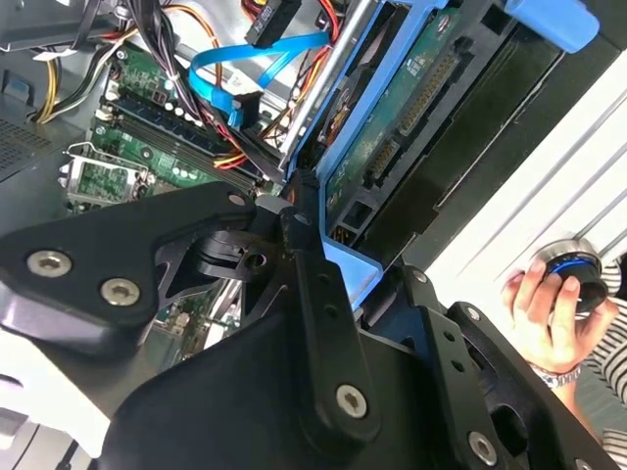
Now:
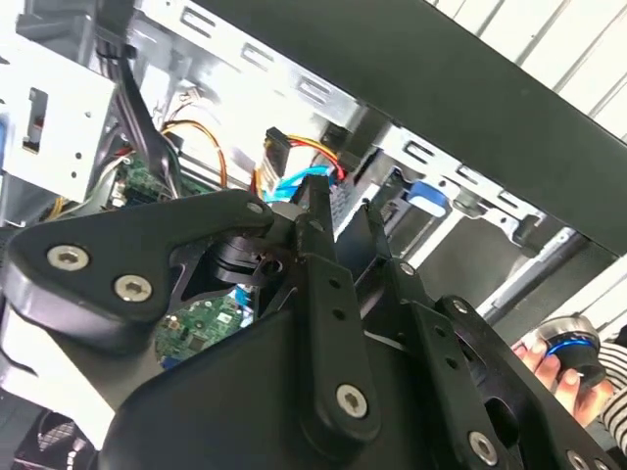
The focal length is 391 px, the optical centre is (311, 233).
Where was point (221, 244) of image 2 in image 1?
on the gripper
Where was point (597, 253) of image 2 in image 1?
[600, 45]
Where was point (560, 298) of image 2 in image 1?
[562, 107]
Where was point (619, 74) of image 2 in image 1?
out of view
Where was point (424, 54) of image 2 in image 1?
out of view
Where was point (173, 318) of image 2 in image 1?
hidden
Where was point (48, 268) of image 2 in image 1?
on the gripper
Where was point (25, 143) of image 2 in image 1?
out of view
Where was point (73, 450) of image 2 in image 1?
hidden
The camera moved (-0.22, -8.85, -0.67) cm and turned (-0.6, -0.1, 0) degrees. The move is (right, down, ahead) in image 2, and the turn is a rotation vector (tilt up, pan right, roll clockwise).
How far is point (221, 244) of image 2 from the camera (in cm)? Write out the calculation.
In image 1: it moves with the camera, so can't triangulate
Depth by eye: about 10.4 cm
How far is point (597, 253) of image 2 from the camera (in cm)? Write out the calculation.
In image 1: (600, 45)
Lens distortion: small
Corrected for the turn = (600, 45) rotated by (0.6, 0.1, 0) degrees = (603, 40)
Parallax in y = 40 - 253 = -213 px
Pixels from centre = 40 - 233 = -193 px
Depth = (focal length * move down - pixels from centre * move ahead) / parallax = (391 * (-8.85) - (-193) * (-0.67)) / (-213) = (-3460.35 - 129.31) / (-213) = -3589.66 / (-213) = 16.9 cm
